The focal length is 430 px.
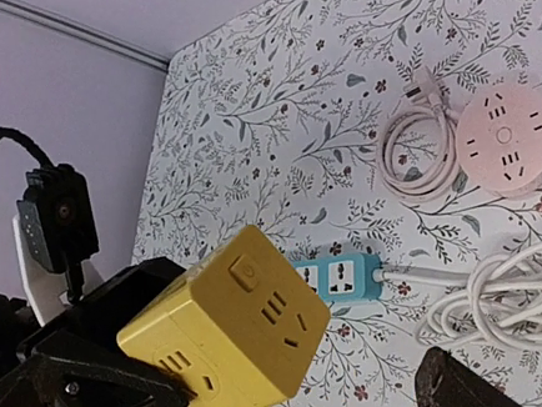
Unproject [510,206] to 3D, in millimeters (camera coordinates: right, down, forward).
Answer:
(220, 7, 351)

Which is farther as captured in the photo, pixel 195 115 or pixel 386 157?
pixel 195 115

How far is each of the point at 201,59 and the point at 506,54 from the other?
638 mm

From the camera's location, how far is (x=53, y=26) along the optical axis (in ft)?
2.66

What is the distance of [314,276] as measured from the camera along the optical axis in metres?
0.47

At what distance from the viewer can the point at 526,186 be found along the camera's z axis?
320mm

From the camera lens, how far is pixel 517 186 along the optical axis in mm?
323

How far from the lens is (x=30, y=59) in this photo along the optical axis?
791mm

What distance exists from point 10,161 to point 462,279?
835mm

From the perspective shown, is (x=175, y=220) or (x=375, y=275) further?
(x=175, y=220)

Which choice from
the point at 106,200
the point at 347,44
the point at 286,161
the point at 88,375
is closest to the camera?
the point at 88,375

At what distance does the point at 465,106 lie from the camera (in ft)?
1.31

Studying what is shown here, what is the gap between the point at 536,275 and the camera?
0.31 meters

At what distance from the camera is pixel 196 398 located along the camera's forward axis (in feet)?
0.54

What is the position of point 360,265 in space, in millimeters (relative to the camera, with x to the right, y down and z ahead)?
(92, 64, 433)

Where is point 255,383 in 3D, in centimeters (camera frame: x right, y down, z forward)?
(-0.5, 6.7, 14.9)

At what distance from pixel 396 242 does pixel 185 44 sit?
27.94 inches

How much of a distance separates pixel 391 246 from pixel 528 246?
0.16m

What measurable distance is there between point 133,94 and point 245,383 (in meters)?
0.93

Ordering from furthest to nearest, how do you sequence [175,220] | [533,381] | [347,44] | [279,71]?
[175,220]
[279,71]
[347,44]
[533,381]

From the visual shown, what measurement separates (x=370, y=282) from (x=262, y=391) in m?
0.30

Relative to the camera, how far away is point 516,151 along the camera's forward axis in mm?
327

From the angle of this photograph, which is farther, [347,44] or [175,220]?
[175,220]
